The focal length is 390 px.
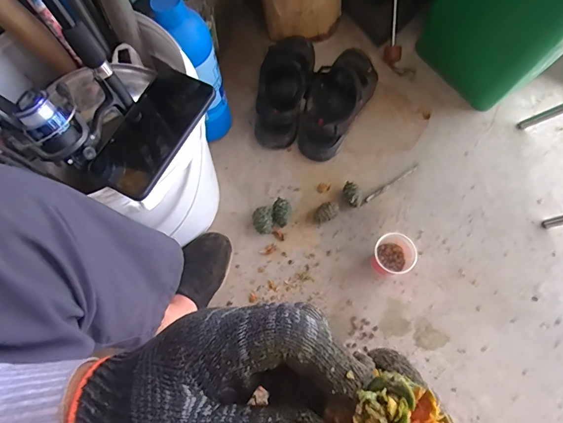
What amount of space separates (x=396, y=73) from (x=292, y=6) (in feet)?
0.928

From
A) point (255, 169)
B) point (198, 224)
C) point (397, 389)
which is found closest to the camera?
point (397, 389)

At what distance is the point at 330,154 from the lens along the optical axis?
81.9 cm

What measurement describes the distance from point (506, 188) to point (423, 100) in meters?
0.262

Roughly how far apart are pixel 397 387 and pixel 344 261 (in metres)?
0.603

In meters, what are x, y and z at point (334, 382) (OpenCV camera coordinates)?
(0.023, 0.073, 0.169)

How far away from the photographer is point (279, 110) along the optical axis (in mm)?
741

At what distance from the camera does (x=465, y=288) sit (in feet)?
2.445

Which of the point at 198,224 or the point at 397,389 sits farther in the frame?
the point at 198,224

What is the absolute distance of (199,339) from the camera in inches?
7.10

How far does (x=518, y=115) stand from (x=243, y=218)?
0.656 meters

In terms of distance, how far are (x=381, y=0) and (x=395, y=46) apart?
0.363 ft

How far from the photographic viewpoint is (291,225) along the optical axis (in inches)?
30.86

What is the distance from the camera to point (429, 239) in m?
0.777

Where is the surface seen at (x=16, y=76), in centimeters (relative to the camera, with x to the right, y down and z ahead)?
(-36.8, -18.7, 54.7)

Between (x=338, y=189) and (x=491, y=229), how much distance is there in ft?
1.026

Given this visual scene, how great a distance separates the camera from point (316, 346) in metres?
0.171

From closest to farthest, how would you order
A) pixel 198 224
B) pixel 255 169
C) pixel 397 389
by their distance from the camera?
pixel 397 389
pixel 198 224
pixel 255 169

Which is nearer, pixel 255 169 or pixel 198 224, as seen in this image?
pixel 198 224

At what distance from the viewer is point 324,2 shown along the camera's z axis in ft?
2.814

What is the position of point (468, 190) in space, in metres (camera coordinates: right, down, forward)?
(0.382, -0.042, 0.808)

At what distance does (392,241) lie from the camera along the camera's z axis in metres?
0.733
